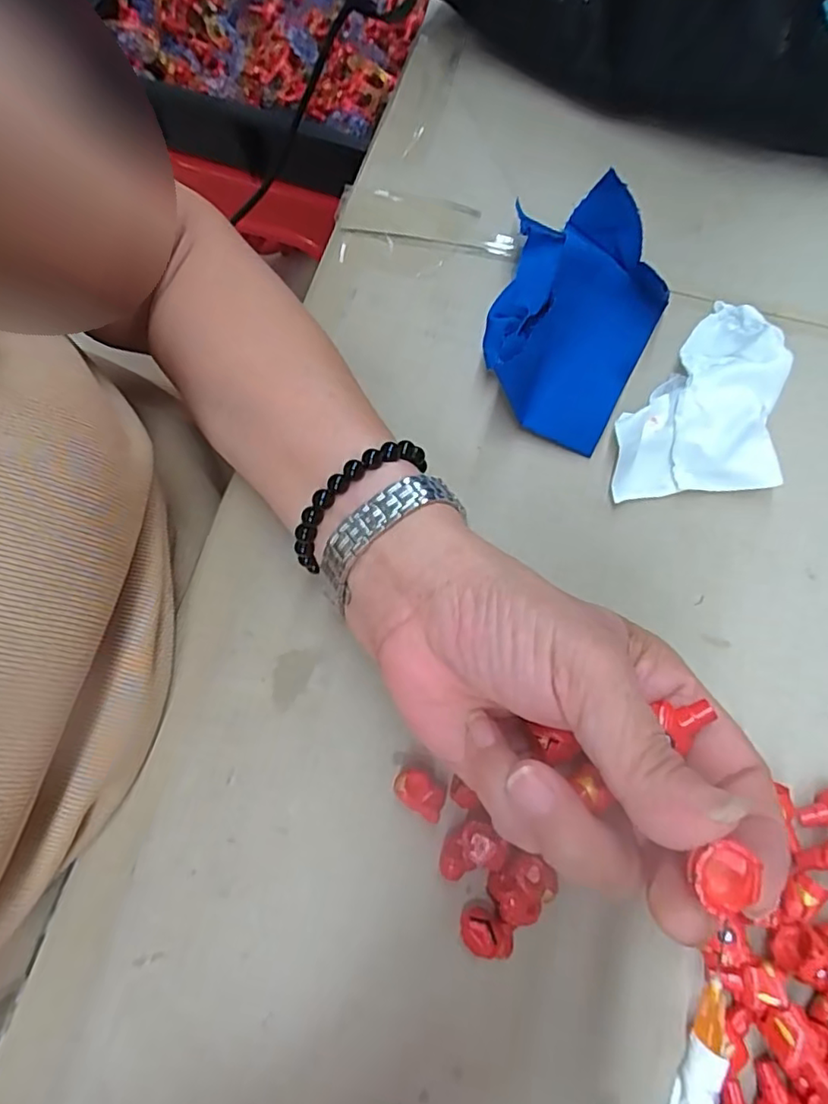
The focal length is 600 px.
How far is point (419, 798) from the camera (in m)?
0.230
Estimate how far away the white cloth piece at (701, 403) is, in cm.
28.1
